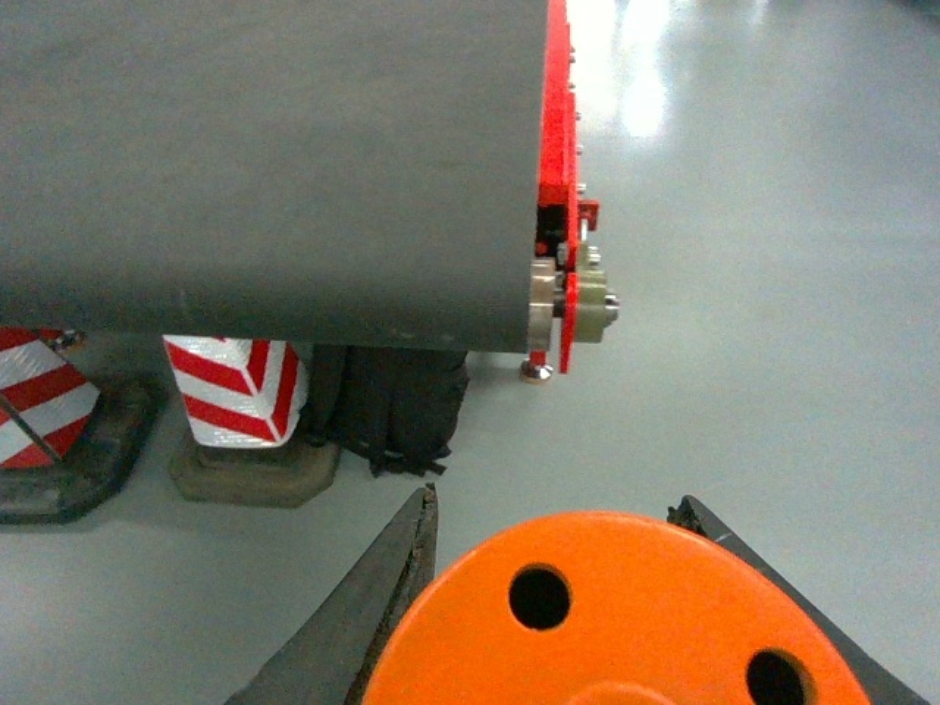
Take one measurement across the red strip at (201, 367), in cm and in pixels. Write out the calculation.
Real size ≈ 15.0 cm
Endpoints: (168, 353), (247, 386)
Size in pixels = sqrt((247 - 168)^2 + (386 - 353)^2) = 86 px
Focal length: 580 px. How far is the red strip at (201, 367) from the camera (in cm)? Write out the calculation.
Distance = focal length * real size / size in pixels = 580 * 15.0 / 86 = 101.2 cm
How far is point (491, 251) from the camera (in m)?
0.506
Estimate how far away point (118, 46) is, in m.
0.885
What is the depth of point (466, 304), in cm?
49.3
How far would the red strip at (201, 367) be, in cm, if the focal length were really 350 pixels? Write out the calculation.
Distance = focal length * real size / size in pixels = 350 * 15.0 / 86 = 61.0 cm
